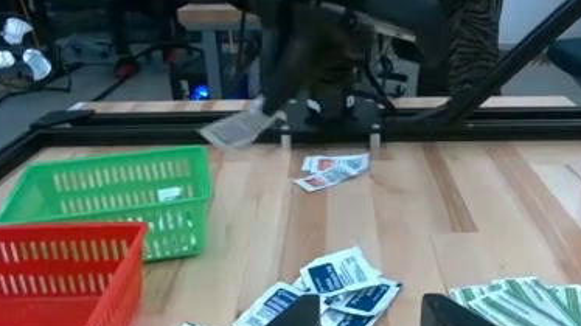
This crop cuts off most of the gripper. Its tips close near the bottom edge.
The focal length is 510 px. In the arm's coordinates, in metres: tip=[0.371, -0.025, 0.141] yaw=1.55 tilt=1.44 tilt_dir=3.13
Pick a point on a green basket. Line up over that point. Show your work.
Green basket: at (146, 187)
Spot straight below the gripper: below the image
Error right in the image ≈ -0.186 m
Error up in the image ≈ 0.348 m
Image right, in the arm's axes = (cos(yaw), sin(yaw)) = (cos(1.55), sin(1.55)) = (0.021, 1.000)
Image up, in the arm's axes = (-sin(yaw), cos(yaw)) = (-1.000, 0.021)
Move = error right * image right + error up * image up = -0.186 * (0.021, 1.000) + 0.348 * (-1.000, 0.021) = (-0.352, -0.179) m
New position = tip + move = (0.371, -0.025) + (-0.352, -0.179) = (0.019, -0.204) m
Distance to move = sqrt((-0.352)^2 + (-0.179)^2) = 0.395 m
Lined up before moving (within 0.02 m)? 0.395 >= 0.02, so no
